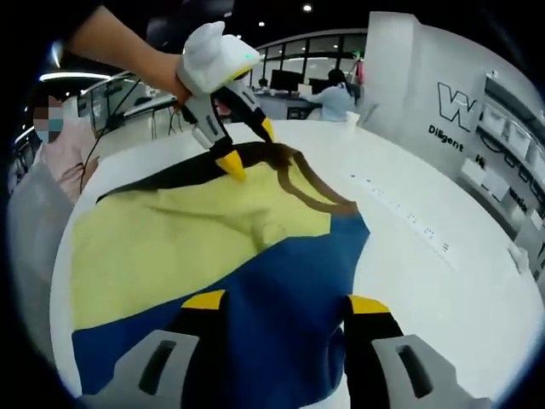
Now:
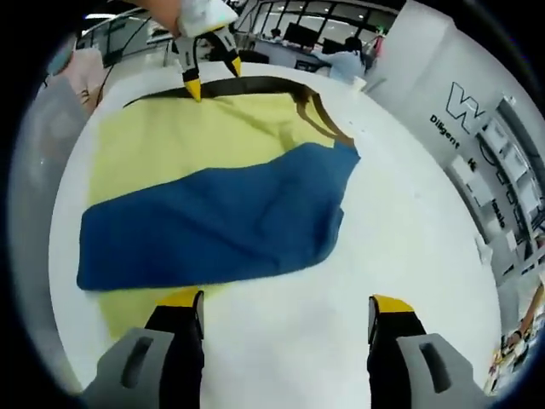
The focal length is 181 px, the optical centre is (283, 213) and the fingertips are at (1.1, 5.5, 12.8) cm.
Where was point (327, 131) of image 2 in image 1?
[321, 202]
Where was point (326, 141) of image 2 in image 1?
[319, 221]
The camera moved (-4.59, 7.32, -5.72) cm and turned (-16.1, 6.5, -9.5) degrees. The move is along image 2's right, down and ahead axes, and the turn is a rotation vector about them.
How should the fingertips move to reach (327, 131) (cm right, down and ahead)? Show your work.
In image 1: (321, 202)
Lens distortion: too large to triangulate
Estimated depth: about 29.3 cm
Right of the camera: about 7.9 cm
Down from the camera: about -14.6 cm
Offset = (right, down, depth) - fingertips = (7.9, -14.6, 29.3) - (1.1, 5.5, 12.8) = (6.8, -20.1, 16.5) cm
Would the fingertips close on that exact spot? no
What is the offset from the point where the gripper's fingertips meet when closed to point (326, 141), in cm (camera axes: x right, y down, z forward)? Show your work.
In image 1: (319, 221)
Lens distortion: too large to triangulate
Estimated depth: about 27.0 cm
Right of the camera: about 7.0 cm
Down from the camera: about -11.7 cm
Offset = (right, down, depth) - fingertips = (7.0, -11.7, 27.0) - (1.1, 5.5, 12.8) = (5.9, -17.2, 14.2) cm
Would the fingertips close on that exact spot? no
